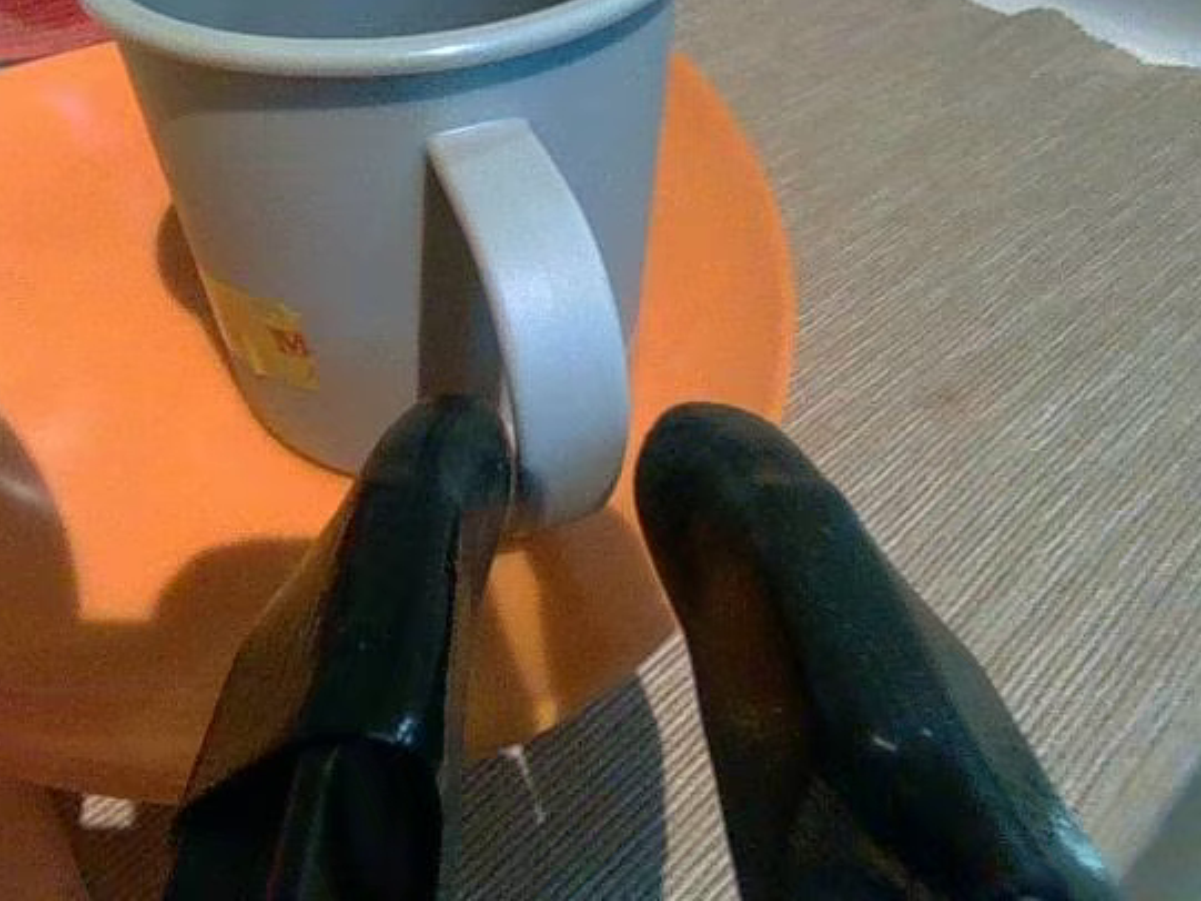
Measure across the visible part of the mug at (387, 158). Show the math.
Physical size ≈ 7.1 cm
Edge pixels: (148, 124), (649, 197)
Size in pixels = √((649 − 148)² + (197 − 124)²) = 506 px
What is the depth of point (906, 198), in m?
0.214
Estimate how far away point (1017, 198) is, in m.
0.213
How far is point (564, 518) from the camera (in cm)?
10.7
